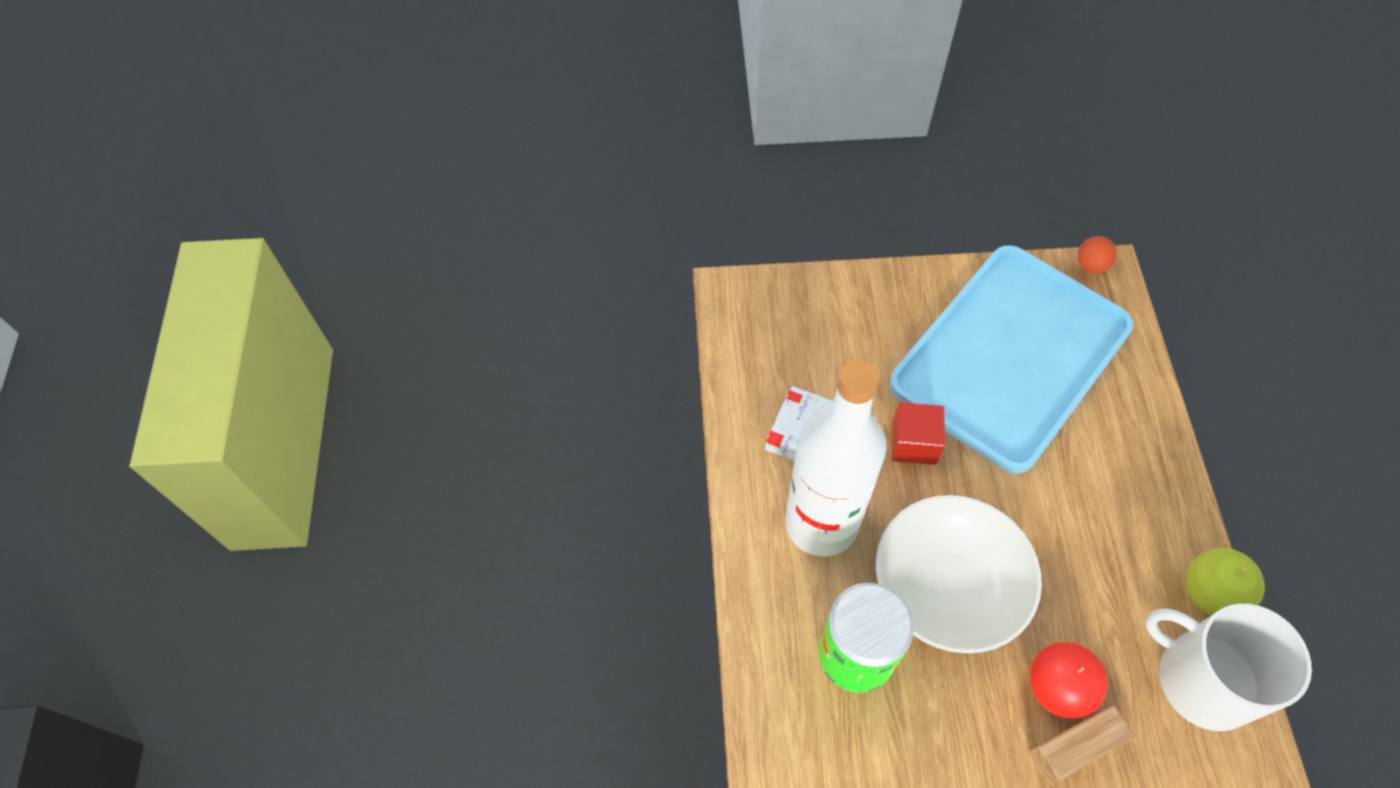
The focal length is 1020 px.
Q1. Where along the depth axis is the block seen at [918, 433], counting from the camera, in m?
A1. 1.05 metres

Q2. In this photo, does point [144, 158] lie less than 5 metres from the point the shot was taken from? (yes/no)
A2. Yes

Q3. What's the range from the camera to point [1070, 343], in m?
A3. 1.15 metres

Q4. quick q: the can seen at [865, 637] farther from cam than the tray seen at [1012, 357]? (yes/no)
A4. No

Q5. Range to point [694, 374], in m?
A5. 2.22 metres

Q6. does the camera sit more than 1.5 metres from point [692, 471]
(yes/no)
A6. Yes

